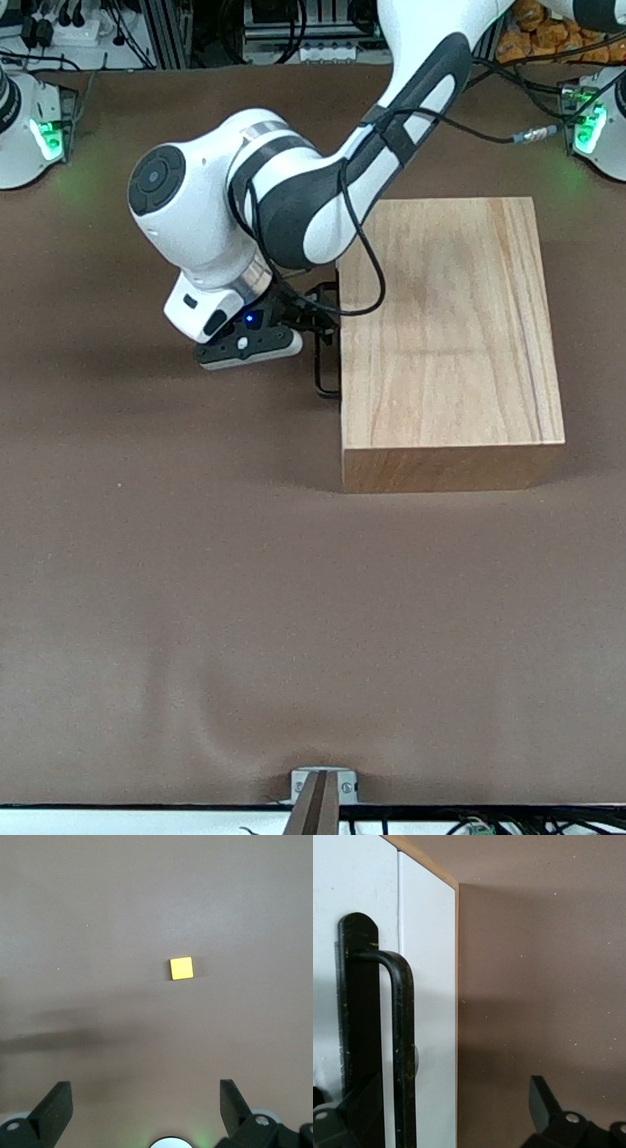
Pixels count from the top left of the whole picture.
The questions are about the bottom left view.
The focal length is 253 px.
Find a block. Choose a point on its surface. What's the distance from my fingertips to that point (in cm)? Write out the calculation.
Where the fingertips would meet: at (146, 1084), depth ≈ 16.4 cm
Block: at (182, 967), depth ≈ 63.1 cm
Ahead = object depth - fingertip depth = 63.1 - 16.4 = 46.7 cm
Right of the fingertips ≈ 6.0 cm
Down from the fingertips ≈ -12.2 cm
Total distance = √(ahead² + right² + down²) = √(46.7² + 6.0² + (-12.2)²) = 48.6 cm
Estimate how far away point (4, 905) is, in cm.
63.8
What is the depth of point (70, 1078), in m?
0.715
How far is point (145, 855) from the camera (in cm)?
61.5
